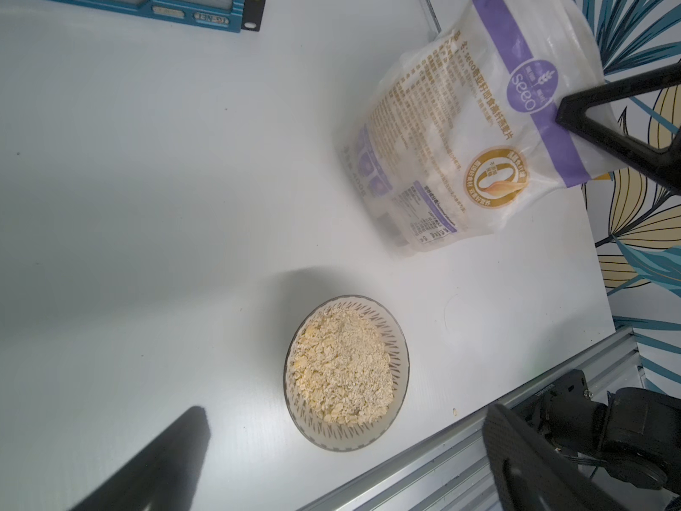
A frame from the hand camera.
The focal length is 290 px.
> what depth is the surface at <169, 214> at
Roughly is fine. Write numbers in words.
Twenty-five centimetres
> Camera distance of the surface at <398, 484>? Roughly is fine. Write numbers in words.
Thirty centimetres
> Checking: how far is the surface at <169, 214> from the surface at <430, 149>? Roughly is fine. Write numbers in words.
Twenty-three centimetres
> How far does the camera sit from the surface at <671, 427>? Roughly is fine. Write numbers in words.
Twenty-nine centimetres
